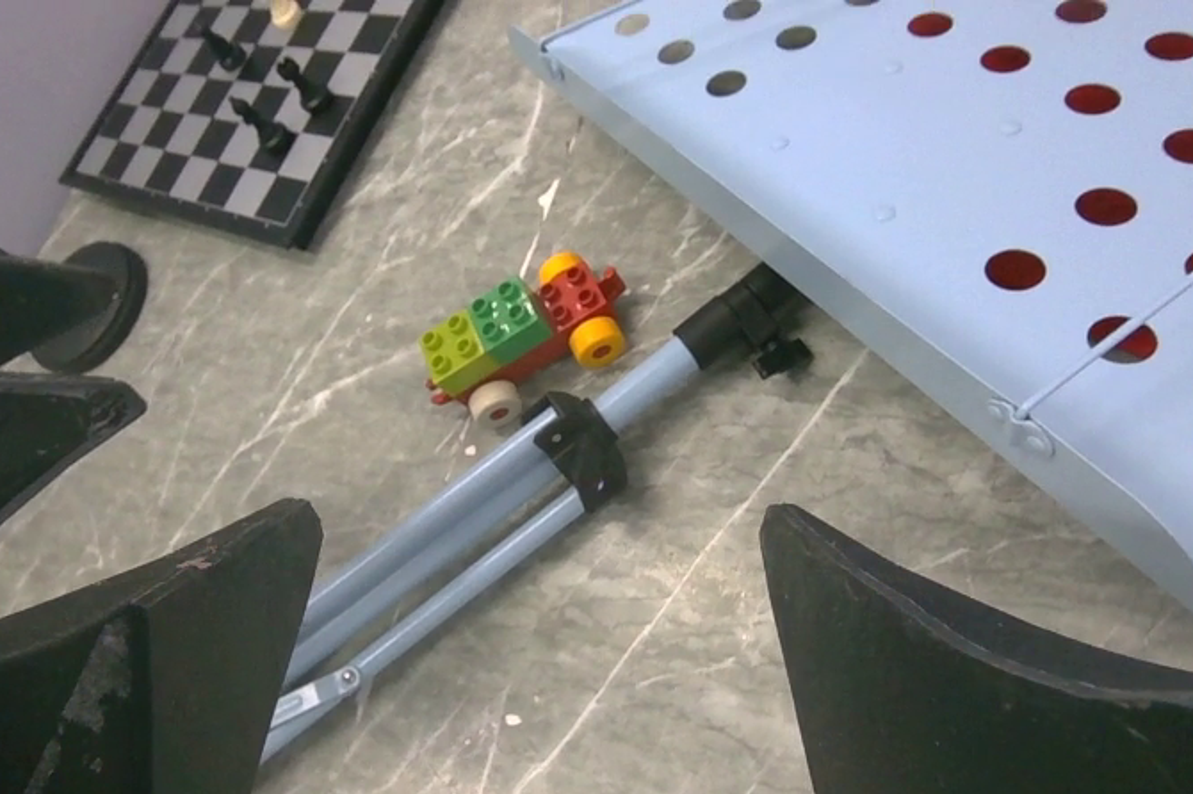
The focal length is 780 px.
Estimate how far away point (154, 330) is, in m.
0.58
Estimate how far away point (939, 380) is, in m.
0.25
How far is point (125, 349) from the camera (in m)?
0.58
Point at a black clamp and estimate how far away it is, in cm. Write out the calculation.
Pixel: (579, 440)
Endpoints: (544, 396), (615, 492)
Size in pixels = sqrt((615 - 544)^2 + (492 - 396)^2) = 119 px
Real size: about 5.6 cm
Distance = focal length * real size / size in pixels = 780 * 5.6 / 119 = 36.7 cm
